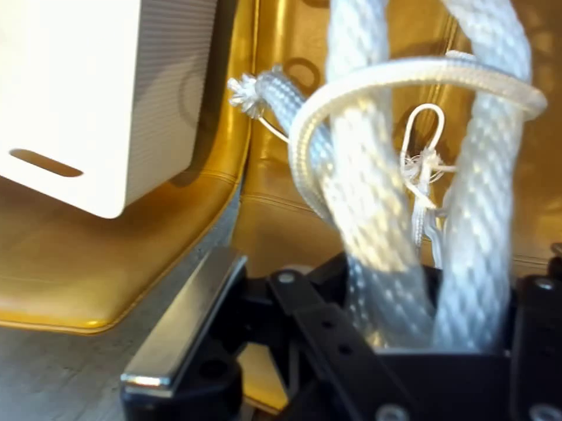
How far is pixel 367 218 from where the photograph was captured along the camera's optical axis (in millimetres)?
129

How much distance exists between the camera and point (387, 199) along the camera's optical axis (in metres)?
0.13

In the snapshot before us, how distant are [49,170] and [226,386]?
49.6 cm

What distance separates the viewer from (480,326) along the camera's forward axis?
11.1 cm

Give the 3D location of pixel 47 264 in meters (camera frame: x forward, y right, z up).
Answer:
(0.454, -0.244, -0.056)

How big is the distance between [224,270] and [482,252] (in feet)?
0.24

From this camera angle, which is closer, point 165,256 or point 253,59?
point 165,256

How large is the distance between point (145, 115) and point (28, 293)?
20.4 cm

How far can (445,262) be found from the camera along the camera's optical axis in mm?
126

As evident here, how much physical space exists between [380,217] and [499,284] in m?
0.04

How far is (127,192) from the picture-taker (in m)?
0.44

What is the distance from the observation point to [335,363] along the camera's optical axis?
0.08 meters

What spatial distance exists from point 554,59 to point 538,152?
101mm

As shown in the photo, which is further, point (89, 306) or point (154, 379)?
point (89, 306)

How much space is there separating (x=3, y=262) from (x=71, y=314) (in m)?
0.13

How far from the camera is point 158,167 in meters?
0.48

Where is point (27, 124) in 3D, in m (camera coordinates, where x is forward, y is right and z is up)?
(0.589, -0.341, 0.116)

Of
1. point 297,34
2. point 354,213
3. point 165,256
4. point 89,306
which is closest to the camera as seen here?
point 354,213

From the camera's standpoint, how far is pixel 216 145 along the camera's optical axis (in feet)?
1.88

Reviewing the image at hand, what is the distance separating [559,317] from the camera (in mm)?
96

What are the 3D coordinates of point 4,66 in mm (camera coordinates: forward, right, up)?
(563, -356, 185)

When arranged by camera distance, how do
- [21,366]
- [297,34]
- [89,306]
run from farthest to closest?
[21,366] → [297,34] → [89,306]

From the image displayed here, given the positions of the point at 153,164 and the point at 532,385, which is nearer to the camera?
the point at 532,385
